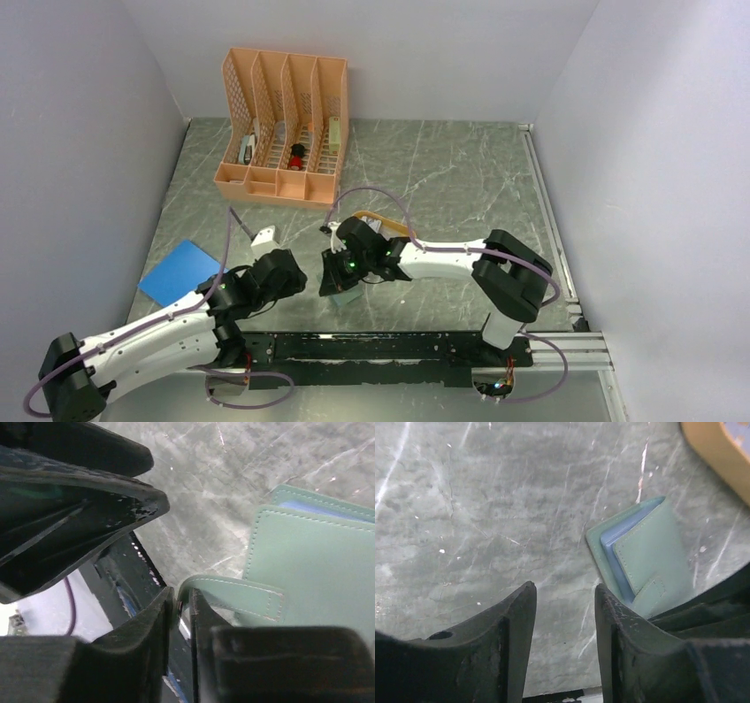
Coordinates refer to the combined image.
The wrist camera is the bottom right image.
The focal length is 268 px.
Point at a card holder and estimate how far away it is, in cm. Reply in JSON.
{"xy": [653, 557], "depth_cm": 21.7}
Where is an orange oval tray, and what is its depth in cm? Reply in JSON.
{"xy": [717, 464], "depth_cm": 23.2}
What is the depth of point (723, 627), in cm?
13.2
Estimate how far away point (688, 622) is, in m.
0.157
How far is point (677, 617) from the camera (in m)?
0.162
